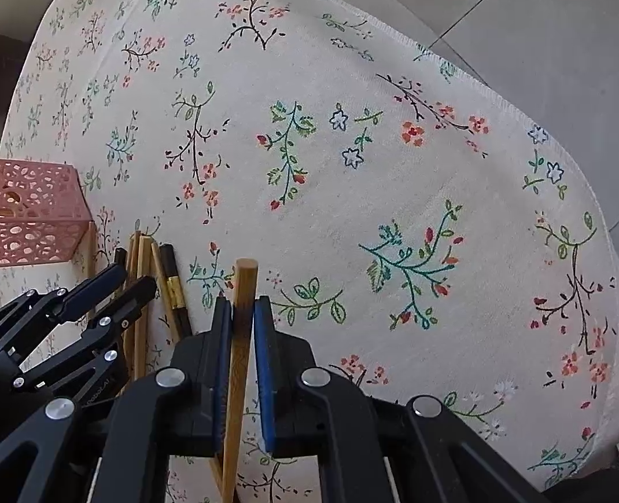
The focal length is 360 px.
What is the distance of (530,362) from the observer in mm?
124

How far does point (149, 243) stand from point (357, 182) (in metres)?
0.145

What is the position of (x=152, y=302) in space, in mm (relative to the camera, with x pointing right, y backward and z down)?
(-105, -225, 36)

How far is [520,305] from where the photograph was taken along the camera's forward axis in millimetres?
125

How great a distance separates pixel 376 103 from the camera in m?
0.146

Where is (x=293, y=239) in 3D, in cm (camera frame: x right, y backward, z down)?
(-0.8, -17.2, -0.6)

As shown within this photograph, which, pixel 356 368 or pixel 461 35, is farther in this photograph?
pixel 461 35

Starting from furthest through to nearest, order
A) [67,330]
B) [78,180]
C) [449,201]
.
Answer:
[67,330] > [78,180] > [449,201]

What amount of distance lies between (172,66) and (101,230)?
0.464ft

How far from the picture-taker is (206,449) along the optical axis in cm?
6.4

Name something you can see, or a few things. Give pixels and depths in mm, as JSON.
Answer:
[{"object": "pink perforated holder", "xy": [30, 216], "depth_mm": 211}, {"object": "single wooden chopstick", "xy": [241, 359], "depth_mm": 127}]

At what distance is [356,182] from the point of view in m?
0.155

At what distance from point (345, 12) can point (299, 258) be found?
152 mm

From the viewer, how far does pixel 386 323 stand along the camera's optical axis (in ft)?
0.503

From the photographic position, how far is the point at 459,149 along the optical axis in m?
0.137

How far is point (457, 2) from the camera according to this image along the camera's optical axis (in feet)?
1.104

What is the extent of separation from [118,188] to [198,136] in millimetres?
89

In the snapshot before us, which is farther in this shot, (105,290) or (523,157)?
(105,290)
